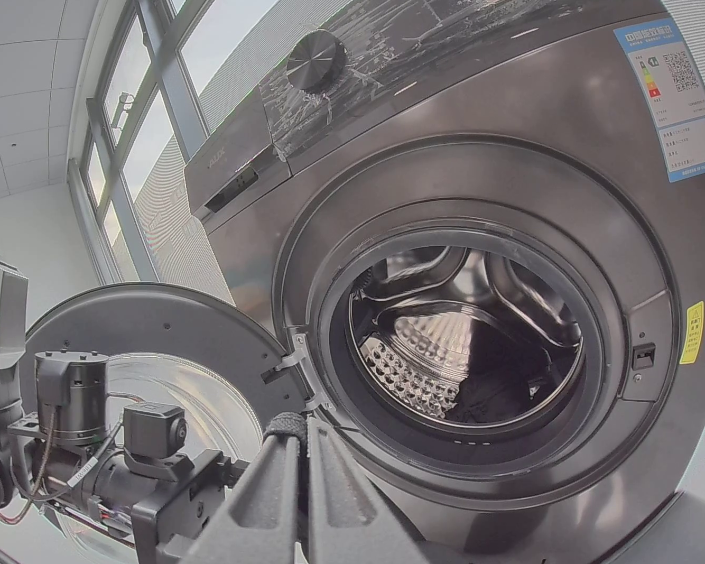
From the camera's viewpoint, the farther of point <416, 198> and point <444, 451> is point <444, 451>.
A straight line from point <103, 126> to point <444, 451> would be 11 feet long.
Relative to point <494, 247>, point <69, 284> is further back by 7 feet.
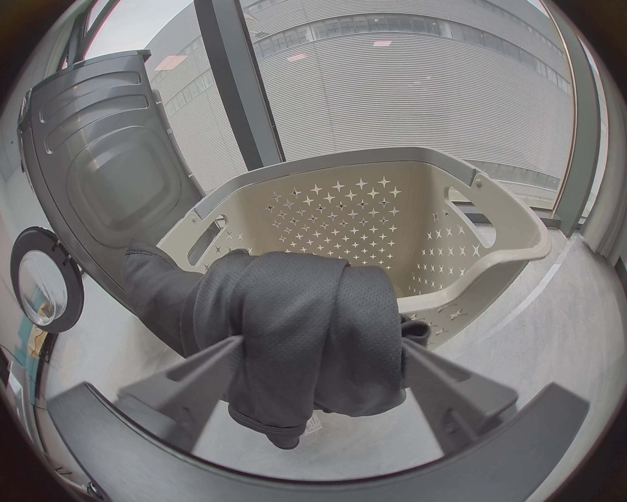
From the camera's viewpoint, the farther of point <407, 217> and point <446, 272> is point <407, 217>.
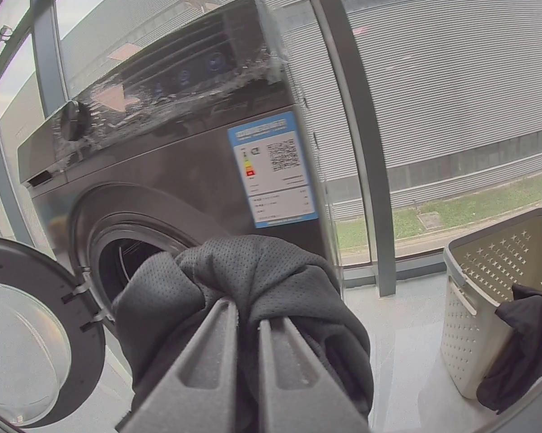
From the camera's viewpoint, the farther of point <372, 279> and point <245, 206> is point <372, 279>.
